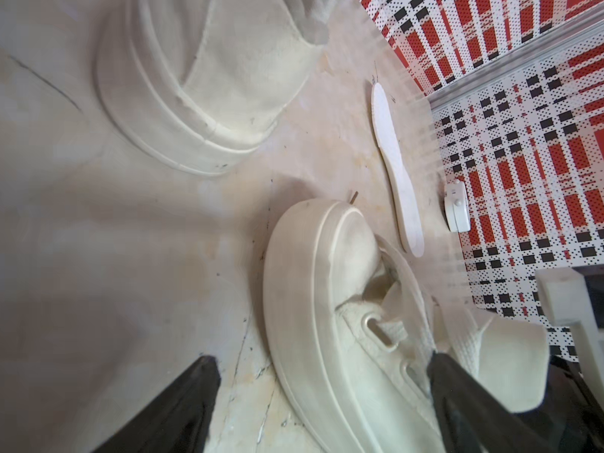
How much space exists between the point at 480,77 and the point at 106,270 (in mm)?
850

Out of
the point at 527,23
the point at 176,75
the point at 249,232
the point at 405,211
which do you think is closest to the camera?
the point at 176,75

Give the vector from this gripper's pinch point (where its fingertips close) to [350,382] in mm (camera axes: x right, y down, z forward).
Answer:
(15, 18, 21)

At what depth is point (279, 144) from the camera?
0.199 m

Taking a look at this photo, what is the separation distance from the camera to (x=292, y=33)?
0.084 m

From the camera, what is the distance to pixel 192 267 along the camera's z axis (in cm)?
13.4

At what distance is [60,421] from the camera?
0.093m

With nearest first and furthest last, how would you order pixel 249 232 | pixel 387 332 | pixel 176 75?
pixel 176 75
pixel 387 332
pixel 249 232

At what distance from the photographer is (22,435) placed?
0.285 feet

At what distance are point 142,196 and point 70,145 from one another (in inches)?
1.17

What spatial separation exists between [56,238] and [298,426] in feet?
0.503

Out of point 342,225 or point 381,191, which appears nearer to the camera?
point 342,225

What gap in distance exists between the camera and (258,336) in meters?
0.153

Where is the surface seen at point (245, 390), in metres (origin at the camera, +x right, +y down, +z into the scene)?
(-0.030, 0.082, 0.140)

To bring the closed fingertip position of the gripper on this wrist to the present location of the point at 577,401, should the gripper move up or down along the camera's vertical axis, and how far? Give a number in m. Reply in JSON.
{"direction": "down", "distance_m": 0.058}

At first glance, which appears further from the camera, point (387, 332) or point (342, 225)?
point (342, 225)

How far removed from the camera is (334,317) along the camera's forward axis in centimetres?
12.2

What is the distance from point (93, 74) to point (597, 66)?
0.865 metres

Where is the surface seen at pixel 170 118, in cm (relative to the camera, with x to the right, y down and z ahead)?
(-5.3, -4.1, 10.8)

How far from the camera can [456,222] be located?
1.712ft

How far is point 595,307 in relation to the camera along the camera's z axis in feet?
0.449

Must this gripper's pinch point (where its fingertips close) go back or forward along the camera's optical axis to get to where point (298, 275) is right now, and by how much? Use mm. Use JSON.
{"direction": "forward", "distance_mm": 40}

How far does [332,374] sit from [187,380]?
0.218 ft

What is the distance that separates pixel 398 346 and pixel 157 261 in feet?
0.391

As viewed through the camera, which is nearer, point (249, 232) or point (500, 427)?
point (500, 427)

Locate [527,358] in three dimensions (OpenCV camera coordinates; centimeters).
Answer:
(10.5, 5.7, 10.9)

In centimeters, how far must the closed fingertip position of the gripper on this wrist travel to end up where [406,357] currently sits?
4.7
